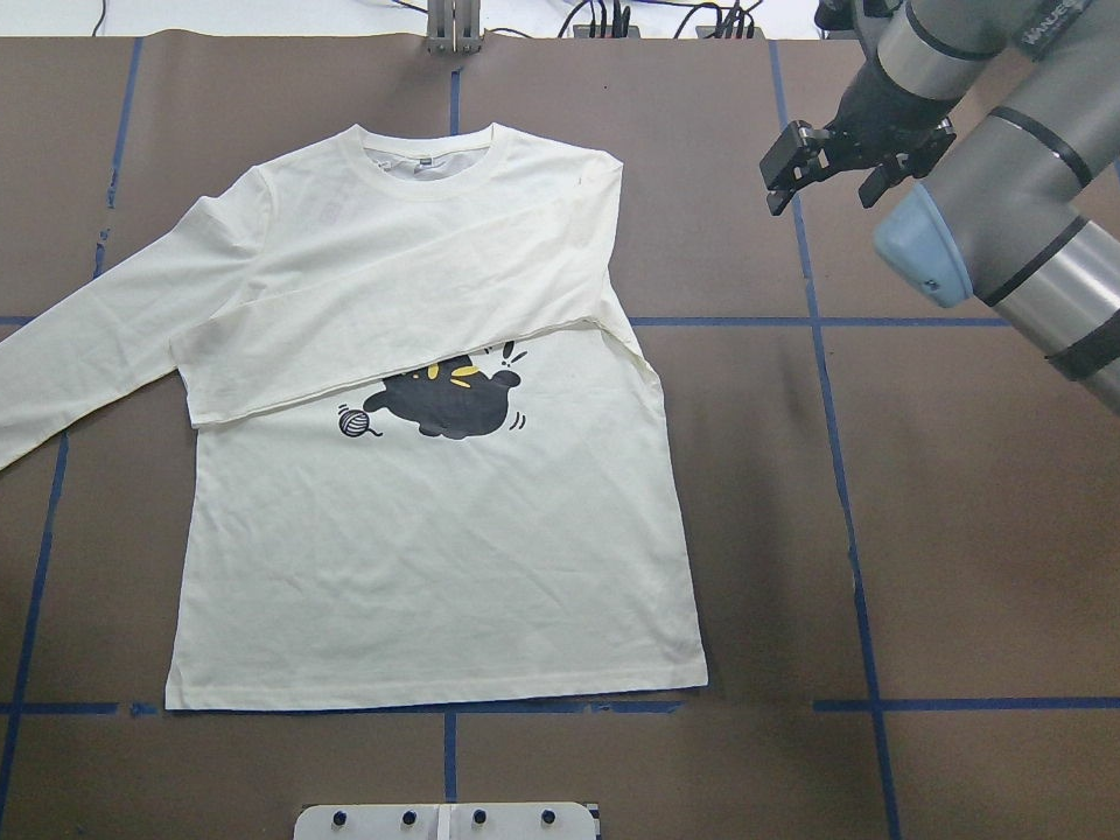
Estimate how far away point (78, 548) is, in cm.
80.2
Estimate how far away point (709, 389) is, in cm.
87.1
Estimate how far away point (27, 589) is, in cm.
79.0
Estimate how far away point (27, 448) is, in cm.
83.4
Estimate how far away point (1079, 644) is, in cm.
78.8
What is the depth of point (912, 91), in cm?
59.2
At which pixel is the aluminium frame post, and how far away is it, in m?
(454, 26), 0.991 m
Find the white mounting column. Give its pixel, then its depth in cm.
(515, 820), 71.1 cm
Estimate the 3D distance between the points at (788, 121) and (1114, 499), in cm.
54.8
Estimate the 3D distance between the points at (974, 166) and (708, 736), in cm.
52.1
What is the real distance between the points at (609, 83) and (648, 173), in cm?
14.1
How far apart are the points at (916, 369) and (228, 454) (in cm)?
74.2
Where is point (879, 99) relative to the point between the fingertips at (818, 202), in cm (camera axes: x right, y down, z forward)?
-2.0, -3.5, -15.5
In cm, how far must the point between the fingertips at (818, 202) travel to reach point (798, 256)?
17.7
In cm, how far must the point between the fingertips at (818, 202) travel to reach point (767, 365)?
19.0
